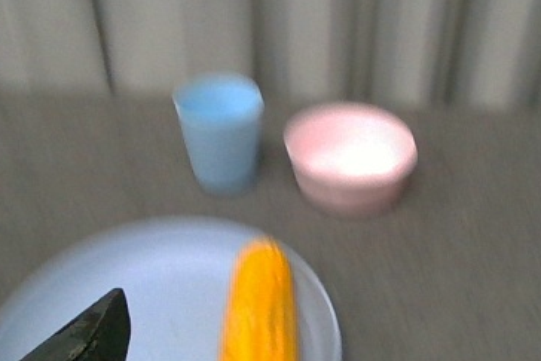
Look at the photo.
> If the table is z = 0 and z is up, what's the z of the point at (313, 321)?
2.3cm
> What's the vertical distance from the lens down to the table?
34.0cm
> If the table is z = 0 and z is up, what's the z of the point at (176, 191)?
0.0cm
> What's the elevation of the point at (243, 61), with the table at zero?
4.6cm
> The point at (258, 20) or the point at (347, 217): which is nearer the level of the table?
The point at (347, 217)
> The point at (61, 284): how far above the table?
2.4cm
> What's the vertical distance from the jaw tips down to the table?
26.4cm
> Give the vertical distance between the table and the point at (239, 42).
6.9cm
